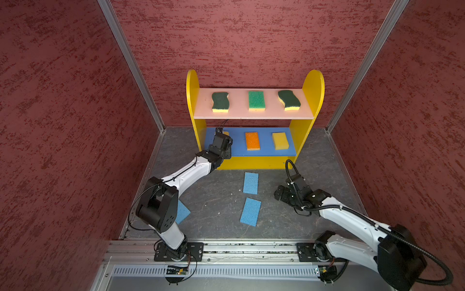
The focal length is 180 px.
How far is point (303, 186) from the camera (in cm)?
66.6
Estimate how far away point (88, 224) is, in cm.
66.7
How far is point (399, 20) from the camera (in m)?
0.732
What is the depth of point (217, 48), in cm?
84.9
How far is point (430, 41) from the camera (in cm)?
61.4
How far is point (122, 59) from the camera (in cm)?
85.7
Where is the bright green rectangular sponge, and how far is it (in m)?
(256, 102), 0.732 m
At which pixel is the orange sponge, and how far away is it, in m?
(252, 139), 0.959 m
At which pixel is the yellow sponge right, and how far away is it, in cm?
(281, 142), 94.1 cm
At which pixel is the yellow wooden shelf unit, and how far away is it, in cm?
(192, 83), 64.0 cm
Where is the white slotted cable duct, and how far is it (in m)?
(117, 270), 0.725 m
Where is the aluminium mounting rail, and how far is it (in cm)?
(116, 251), 78.0 cm
